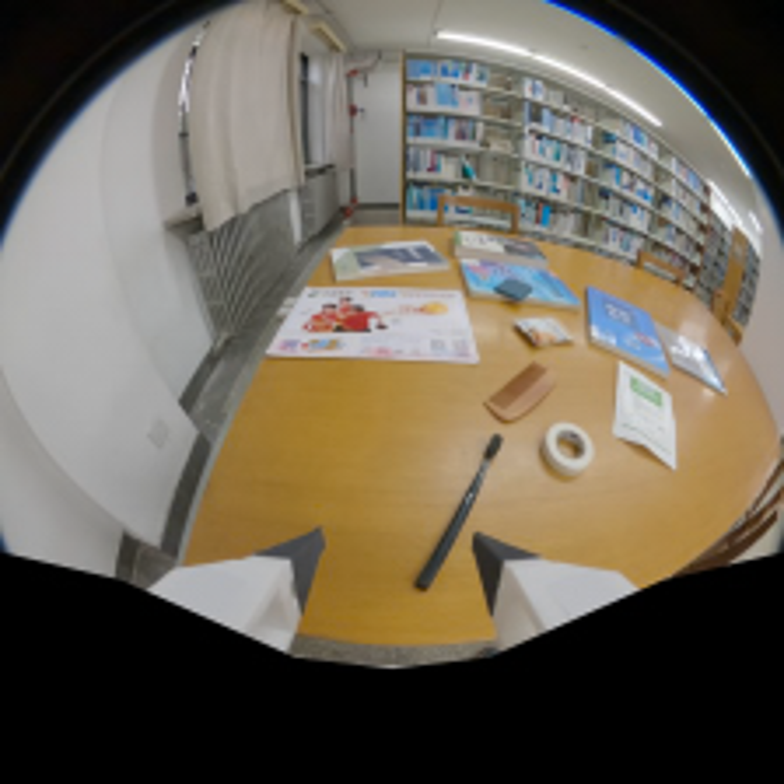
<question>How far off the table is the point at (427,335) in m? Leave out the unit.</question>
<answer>0.000</answer>
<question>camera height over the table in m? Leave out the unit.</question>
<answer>0.279</answer>
